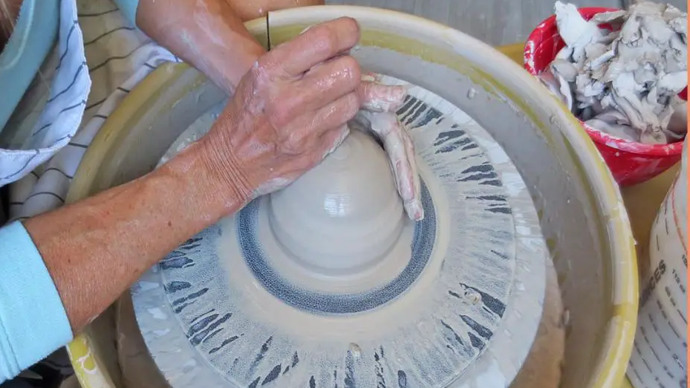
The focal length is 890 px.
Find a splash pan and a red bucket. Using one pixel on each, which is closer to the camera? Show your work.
Splash pan: pixel (380, 281), depth ≈ 73.1 cm
Red bucket: pixel (608, 146), depth ≈ 84.7 cm
Compare the depths: 73.1 < 84.7
Answer: splash pan
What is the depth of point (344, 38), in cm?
66.9
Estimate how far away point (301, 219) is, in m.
0.71
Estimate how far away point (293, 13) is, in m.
0.86
